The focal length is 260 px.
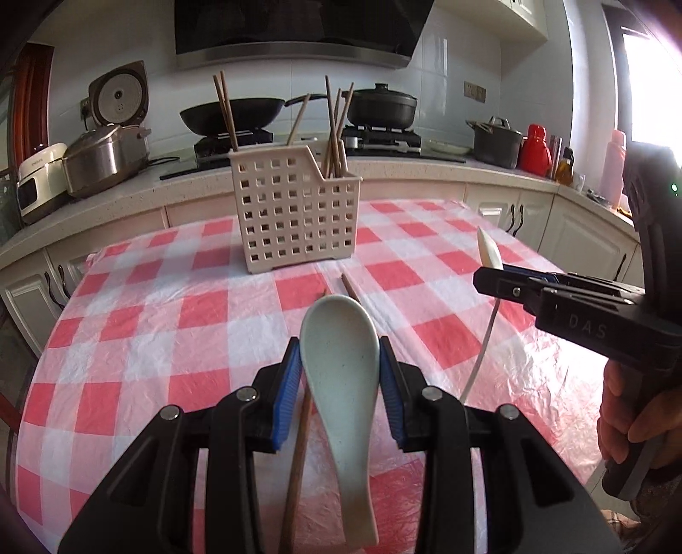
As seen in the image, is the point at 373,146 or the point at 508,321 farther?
the point at 373,146

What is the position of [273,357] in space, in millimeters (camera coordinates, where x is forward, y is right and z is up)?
(209, -56, -64)

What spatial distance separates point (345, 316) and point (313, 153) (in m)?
0.280

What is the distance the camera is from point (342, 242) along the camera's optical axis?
33.0 cm

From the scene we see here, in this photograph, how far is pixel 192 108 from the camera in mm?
472

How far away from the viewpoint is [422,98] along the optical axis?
0.990 metres

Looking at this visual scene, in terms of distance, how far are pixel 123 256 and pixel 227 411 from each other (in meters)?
0.461

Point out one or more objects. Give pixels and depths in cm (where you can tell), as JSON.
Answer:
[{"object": "wok", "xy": [254, 115], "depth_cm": 54.8}, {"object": "black pot", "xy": [381, 108], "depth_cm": 63.8}, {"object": "pale green spoon", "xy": [341, 366], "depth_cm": 11.3}, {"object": "white perforated basket", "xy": [294, 212], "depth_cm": 28.6}, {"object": "rice cooker", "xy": [106, 154]}]

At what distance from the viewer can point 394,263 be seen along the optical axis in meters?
0.340

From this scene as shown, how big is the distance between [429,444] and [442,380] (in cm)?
14.6

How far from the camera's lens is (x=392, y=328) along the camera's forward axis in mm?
241

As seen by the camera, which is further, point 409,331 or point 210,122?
point 210,122

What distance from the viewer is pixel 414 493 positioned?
4.63 inches

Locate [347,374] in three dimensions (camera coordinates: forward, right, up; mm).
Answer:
(111, 3, -41)

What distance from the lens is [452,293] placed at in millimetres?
288

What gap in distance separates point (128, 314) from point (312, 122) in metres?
0.979

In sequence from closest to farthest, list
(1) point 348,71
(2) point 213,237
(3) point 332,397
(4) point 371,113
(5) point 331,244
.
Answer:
(3) point 332,397, (5) point 331,244, (2) point 213,237, (4) point 371,113, (1) point 348,71

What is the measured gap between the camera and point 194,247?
14.69 inches
